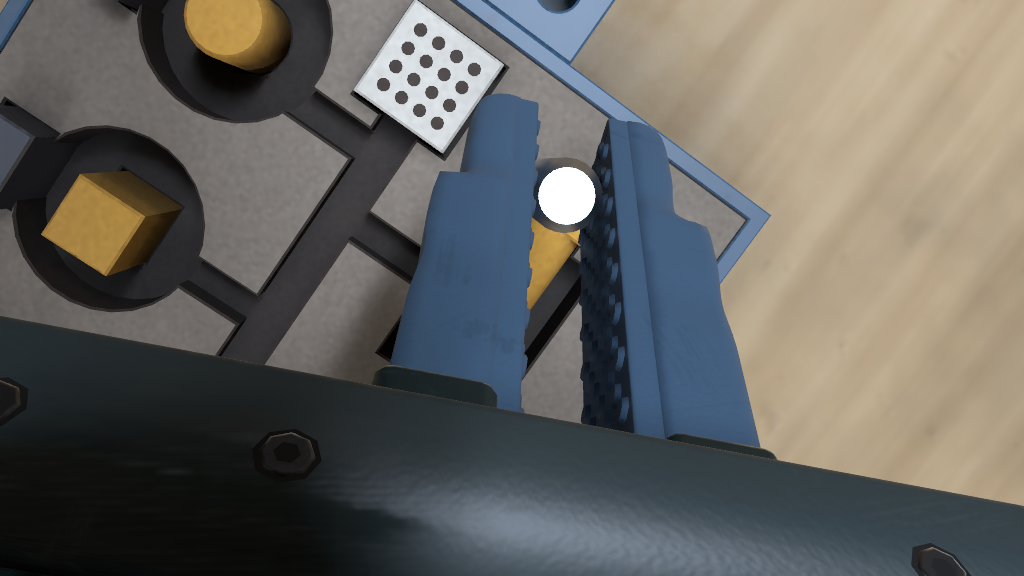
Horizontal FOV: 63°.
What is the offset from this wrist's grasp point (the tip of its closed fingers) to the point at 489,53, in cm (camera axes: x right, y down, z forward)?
(-1.5, -4.3, 8.7)

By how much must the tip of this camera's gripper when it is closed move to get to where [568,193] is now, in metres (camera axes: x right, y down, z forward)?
(0.000, 0.009, -0.019)

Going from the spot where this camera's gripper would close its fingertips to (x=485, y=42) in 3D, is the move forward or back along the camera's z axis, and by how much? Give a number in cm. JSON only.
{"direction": "forward", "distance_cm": 8.6}

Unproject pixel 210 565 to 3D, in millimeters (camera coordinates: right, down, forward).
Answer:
(-19, 17, 52)

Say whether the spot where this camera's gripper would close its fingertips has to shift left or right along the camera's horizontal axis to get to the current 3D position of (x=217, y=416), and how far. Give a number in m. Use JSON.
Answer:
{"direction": "left", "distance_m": 0.030}

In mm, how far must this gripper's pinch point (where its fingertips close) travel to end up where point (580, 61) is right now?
148

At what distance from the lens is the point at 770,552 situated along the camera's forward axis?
6.2 cm

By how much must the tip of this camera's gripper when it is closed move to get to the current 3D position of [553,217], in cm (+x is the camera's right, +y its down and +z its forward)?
(-0.2, 1.2, -1.9)

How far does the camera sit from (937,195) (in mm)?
304

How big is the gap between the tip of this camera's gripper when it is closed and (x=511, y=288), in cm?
5.5

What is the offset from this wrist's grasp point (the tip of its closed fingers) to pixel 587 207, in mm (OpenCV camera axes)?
(3, 11, -19)

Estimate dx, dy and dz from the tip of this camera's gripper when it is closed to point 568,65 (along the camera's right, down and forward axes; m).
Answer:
(0.007, -0.040, 0.088)

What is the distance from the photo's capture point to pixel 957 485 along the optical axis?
0.323 m

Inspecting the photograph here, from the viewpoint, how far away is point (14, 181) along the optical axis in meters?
0.227

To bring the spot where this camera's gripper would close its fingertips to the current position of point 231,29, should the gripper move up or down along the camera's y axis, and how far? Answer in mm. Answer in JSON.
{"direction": "up", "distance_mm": 45}

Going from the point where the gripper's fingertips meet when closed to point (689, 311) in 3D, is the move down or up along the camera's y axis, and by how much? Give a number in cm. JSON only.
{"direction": "down", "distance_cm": 2.7}

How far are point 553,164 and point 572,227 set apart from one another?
1.0cm

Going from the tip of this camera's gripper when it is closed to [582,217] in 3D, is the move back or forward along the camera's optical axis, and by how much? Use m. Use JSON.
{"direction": "back", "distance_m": 0.019}
